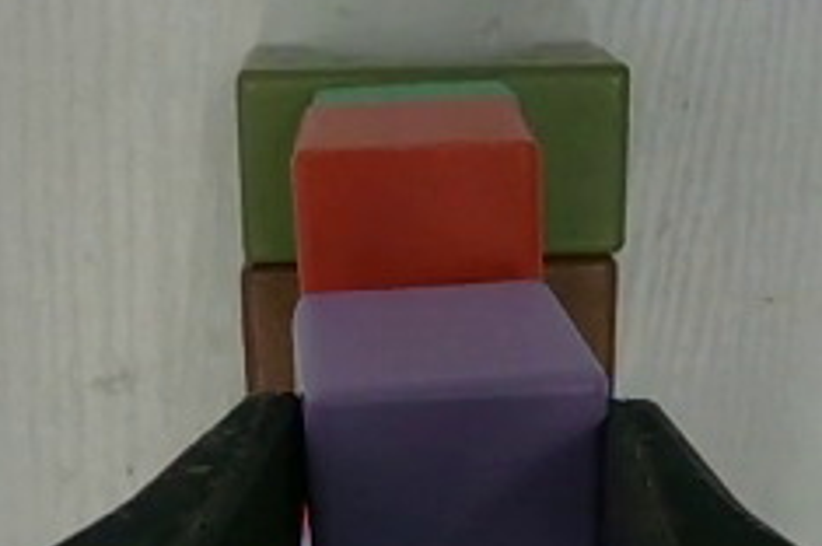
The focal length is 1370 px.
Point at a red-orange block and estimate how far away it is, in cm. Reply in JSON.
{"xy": [411, 190], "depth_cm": 16.3}
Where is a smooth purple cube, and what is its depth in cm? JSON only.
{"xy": [459, 400], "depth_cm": 13.8}
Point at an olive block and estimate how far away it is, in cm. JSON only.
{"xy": [575, 89], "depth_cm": 20.7}
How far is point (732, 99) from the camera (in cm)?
24.1
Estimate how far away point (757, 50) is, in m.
0.239
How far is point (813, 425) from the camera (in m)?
0.261
